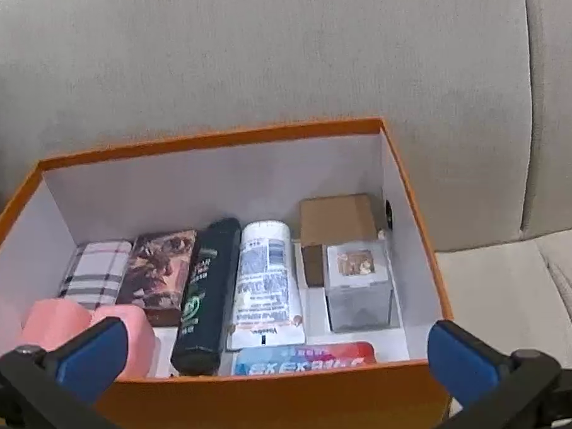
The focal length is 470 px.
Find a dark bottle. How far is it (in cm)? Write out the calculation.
Position in the image: (209, 302)
Edges: (185, 291), (233, 302)
Size in the image = √((233 − 185)² + (302 − 291)²) = 49 px
Physical size ≈ 3.4 cm
Depth = focal length × physical size ÷ size in the image = 470 × 3.4 ÷ 49 = 32.6 cm
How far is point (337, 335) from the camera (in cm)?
30.0
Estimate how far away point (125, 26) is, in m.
0.332
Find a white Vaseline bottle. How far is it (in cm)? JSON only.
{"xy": [268, 305], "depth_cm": 31.0}
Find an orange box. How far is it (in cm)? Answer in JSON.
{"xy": [128, 191], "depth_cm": 36.4}
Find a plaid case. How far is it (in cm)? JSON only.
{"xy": [93, 279], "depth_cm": 35.4}
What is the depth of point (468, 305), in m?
0.334
